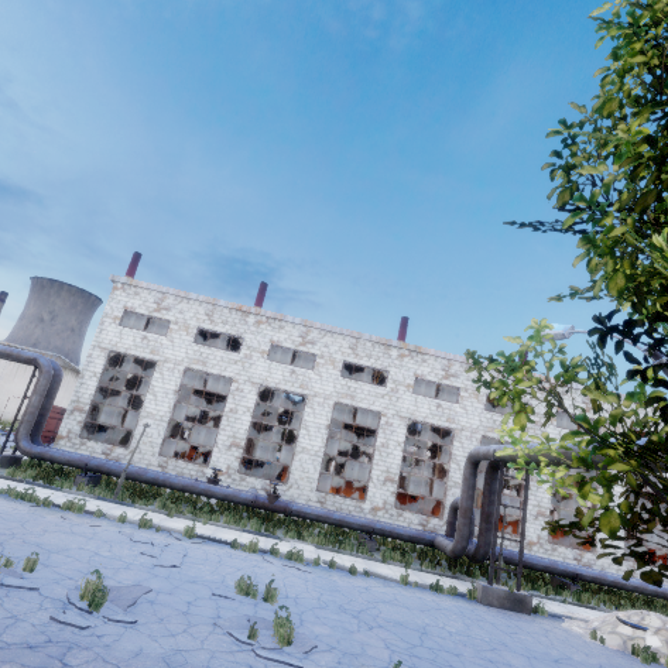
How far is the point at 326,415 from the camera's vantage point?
1043 inches

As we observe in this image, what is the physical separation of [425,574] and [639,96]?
1799 centimetres

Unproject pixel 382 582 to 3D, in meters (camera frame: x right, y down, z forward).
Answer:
(1.58, 8.32, 15.18)

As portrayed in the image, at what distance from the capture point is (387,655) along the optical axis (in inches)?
353

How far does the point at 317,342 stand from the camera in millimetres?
27597

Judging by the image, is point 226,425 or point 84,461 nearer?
point 84,461

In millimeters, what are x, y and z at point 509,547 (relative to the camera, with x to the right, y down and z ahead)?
(9810, 12029, 25699)

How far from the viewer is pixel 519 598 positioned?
15467mm

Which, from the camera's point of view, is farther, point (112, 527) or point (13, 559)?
point (112, 527)

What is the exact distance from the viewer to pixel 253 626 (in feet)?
27.3

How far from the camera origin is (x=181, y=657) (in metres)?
6.99

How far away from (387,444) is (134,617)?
19.7 m

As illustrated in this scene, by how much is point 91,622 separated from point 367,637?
555 centimetres

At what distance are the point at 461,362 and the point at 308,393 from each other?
9.63 meters

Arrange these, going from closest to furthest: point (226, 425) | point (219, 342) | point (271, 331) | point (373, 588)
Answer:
point (373, 588)
point (226, 425)
point (271, 331)
point (219, 342)

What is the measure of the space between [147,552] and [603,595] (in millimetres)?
21180

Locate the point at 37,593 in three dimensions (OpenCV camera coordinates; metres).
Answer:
(-5.34, 4.69, 8.04)

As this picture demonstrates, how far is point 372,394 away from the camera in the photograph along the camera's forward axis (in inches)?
1067

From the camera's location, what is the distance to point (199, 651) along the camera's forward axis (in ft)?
24.0

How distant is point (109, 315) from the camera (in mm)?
26664

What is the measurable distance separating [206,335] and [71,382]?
36.5 meters

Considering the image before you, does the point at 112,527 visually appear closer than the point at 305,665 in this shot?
No

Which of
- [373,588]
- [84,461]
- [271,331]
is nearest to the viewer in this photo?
[373,588]
